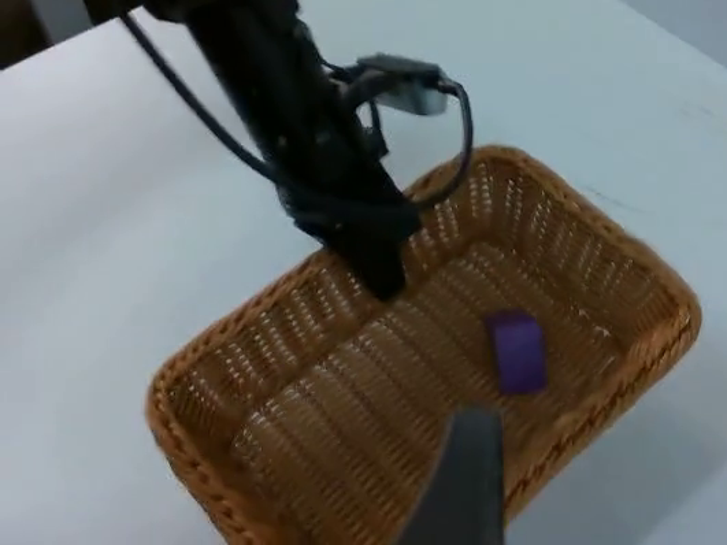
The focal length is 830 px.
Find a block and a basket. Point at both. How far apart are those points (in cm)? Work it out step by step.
Block: at (519, 351), depth ≈ 54.4 cm
Basket: at (671, 299), depth ≈ 52.6 cm
Difference across the image ≈ 10.0 cm
Depth difference = 54.4 - 52.6 = 1.8 cm
Total distance = √(difference across the image² + depth difference²) = √(10.0² + 1.8²) = 10.2 cm
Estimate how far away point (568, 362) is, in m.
0.570
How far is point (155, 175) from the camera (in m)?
0.685
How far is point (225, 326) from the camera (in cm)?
51.1
